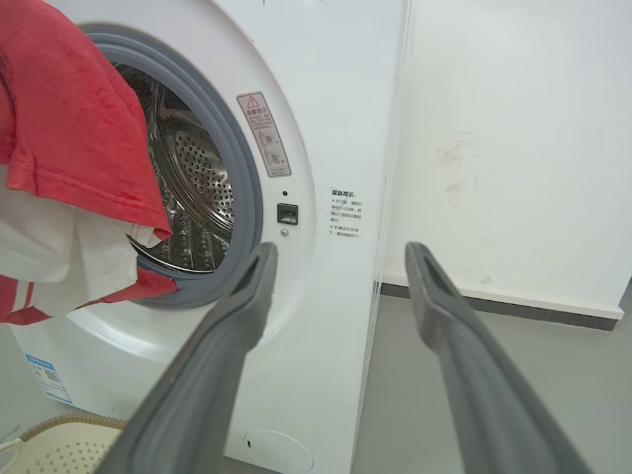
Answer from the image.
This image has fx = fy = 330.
* **farther target (point 183,364, point 526,367):** point 526,367
* **farther target (point 381,182, point 62,198):** point 381,182
* **farther target (point 114,227, point 541,187):** point 541,187
* **dist point 541,187 to point 526,367:** 0.451 meters
* **point 271,26 camera depth:** 0.264 meters
* **point 183,364 distance from point 381,182:** 0.250 meters
